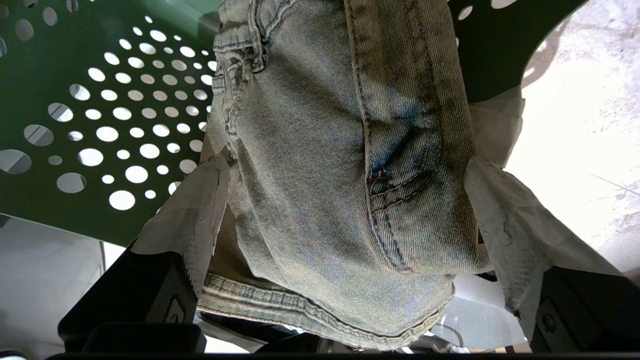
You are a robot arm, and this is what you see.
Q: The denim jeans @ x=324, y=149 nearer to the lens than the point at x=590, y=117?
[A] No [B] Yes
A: [B]
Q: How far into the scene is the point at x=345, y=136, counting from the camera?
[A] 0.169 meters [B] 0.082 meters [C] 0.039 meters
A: [A]
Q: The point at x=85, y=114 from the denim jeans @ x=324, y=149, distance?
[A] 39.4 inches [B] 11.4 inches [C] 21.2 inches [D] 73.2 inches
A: [B]
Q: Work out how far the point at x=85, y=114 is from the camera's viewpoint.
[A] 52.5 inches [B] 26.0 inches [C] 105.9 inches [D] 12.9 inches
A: [D]
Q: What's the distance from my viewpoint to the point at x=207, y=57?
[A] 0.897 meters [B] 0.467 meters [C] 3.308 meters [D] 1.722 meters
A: [B]
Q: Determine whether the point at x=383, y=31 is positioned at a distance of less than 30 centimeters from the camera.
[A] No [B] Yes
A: [B]
